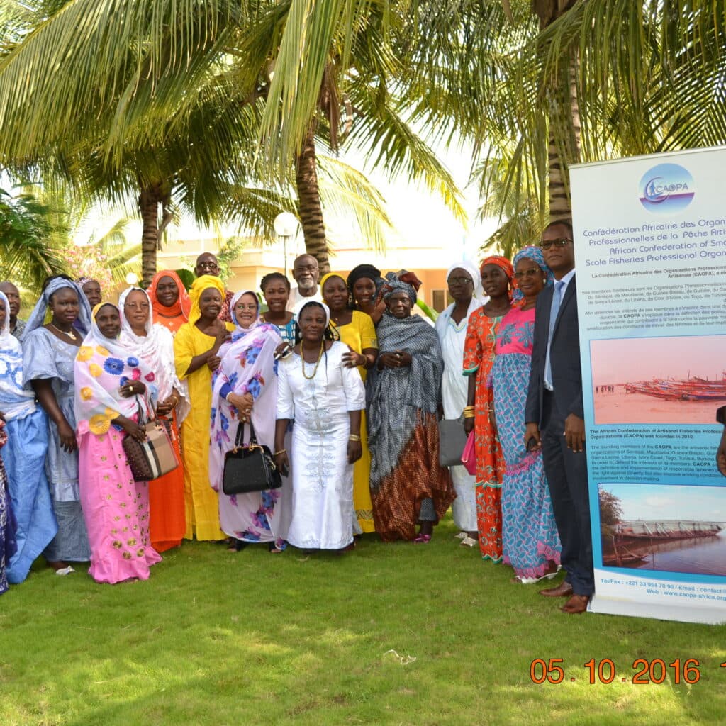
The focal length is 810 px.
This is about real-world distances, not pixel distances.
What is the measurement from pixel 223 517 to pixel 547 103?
3.84 metres

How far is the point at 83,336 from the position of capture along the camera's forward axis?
236 inches

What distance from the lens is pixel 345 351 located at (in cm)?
593

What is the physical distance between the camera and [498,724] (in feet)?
10.7

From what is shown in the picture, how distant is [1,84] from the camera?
289 inches

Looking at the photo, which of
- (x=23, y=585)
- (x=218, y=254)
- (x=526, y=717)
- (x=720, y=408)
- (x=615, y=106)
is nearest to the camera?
(x=526, y=717)

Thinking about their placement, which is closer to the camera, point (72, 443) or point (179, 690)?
point (179, 690)

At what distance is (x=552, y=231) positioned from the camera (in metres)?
4.78

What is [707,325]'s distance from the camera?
4082 millimetres

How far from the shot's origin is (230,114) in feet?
37.4

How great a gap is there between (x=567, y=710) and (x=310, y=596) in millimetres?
2055

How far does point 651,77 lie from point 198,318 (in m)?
3.91

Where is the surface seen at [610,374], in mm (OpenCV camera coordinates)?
(1307, 62, 4305)

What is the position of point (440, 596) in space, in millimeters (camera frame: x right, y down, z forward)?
(472, 1419, 4941)

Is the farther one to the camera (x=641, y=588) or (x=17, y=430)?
(x=17, y=430)

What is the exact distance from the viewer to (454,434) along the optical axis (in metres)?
5.81

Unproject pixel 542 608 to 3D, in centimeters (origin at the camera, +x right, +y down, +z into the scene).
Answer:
(102, 140, 462)

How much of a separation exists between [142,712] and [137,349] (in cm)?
285

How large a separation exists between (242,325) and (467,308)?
177cm

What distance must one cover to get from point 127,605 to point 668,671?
3124 mm

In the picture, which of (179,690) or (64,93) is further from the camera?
(64,93)

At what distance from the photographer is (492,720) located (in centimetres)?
330

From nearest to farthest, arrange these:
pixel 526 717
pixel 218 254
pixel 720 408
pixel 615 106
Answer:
pixel 526 717, pixel 720 408, pixel 615 106, pixel 218 254
